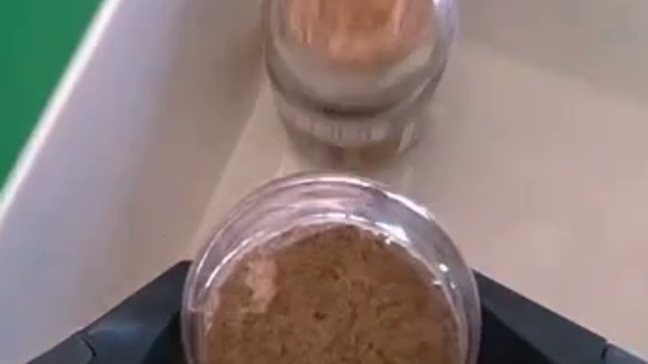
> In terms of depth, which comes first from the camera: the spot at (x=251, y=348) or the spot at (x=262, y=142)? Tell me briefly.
The spot at (x=251, y=348) is closest.
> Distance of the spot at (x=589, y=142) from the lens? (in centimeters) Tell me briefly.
I'd say 16.6 cm.
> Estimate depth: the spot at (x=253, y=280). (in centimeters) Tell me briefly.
It's 7.2 cm away.
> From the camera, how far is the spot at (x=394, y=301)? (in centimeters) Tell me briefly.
The camera is 7.3 cm from the spot at (x=394, y=301).
